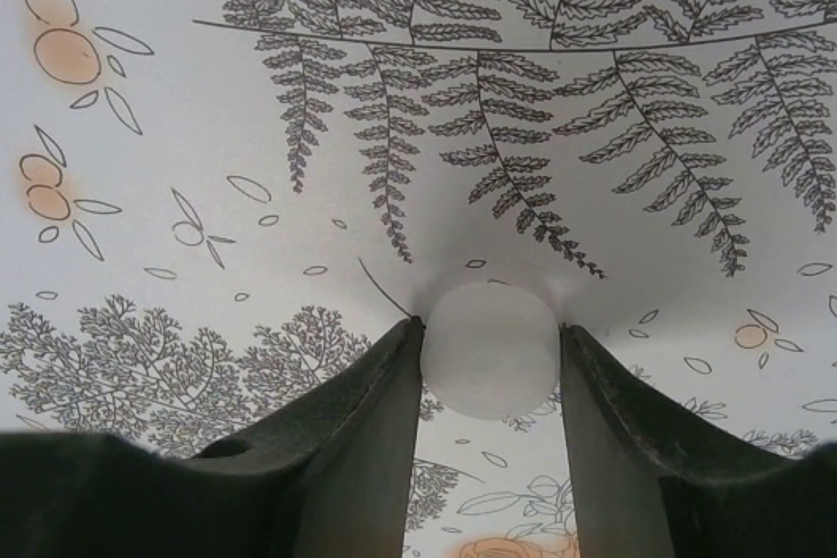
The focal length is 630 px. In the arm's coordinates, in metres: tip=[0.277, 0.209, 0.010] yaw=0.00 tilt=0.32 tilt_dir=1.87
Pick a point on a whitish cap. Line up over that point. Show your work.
Whitish cap: pixel (490, 357)
Going straight down, the gripper lands at: (488, 334)
Error right in the picture ≈ 0.001 m
Error up in the picture ≈ 0.002 m
Picture right, in the arm's axes = (cos(yaw), sin(yaw)) = (cos(0.00), sin(0.00)) = (1.000, 0.000)
Picture up, in the arm's axes = (-sin(yaw), cos(yaw)) = (0.000, 1.000)
Move = error right × picture right + error up × picture up = 0.001 × (1.000, 0.000) + 0.002 × (0.000, 1.000) = (0.001, 0.002) m
Target = tip + move = (0.277, 0.209) + (0.001, 0.002) = (0.278, 0.211) m
Length of the move = √(0.001² + 0.002²) = 0.002 m
Lined up to begin with (within 0.02 m)? 0.002 < 0.02, so yes
